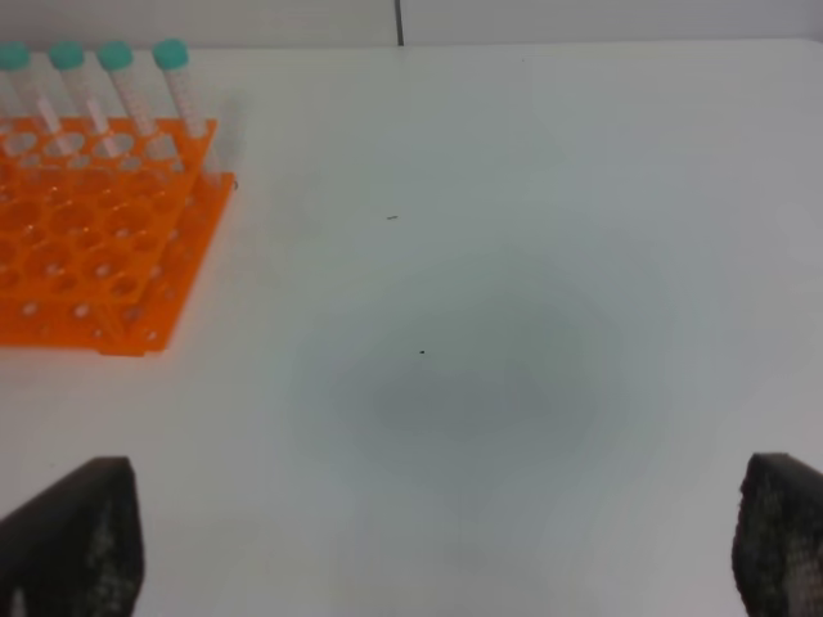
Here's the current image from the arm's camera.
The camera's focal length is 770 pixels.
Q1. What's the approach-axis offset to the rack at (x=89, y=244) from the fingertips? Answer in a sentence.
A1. For the fingertips to be even with the rack at (x=89, y=244), the arm must advance 14.5 inches.

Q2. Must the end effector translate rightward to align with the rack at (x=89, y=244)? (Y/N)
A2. N

